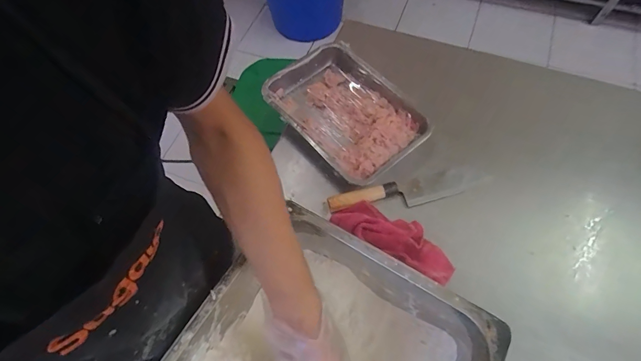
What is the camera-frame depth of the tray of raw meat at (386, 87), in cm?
69.6
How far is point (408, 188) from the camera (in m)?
0.638
